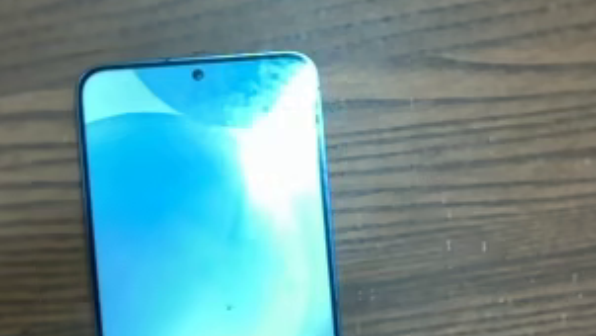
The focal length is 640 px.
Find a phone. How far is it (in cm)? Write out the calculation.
Location: (216, 293)
Endpoints: (95, 297), (331, 277)
Size in pixels = sqrt((331 - 95)^2 + (297 - 277)^2) = 237 px
Real size ≈ 7.4 cm
Distance = focal length * real size / size in pixels = 640 * 7.4 / 237 = 20.0 cm
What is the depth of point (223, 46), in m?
0.21
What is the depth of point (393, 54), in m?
0.22
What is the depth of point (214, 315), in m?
0.20
